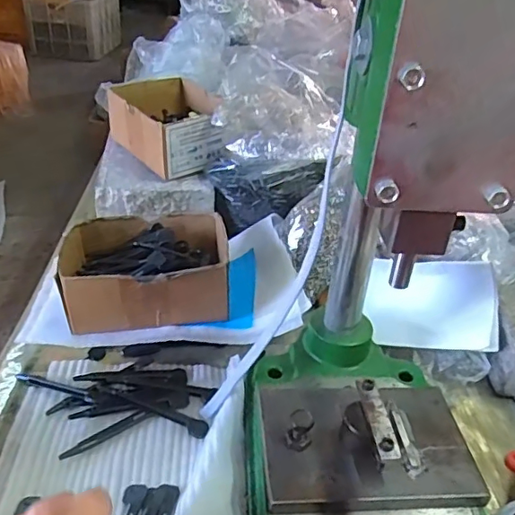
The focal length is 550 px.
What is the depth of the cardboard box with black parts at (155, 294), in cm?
58.3
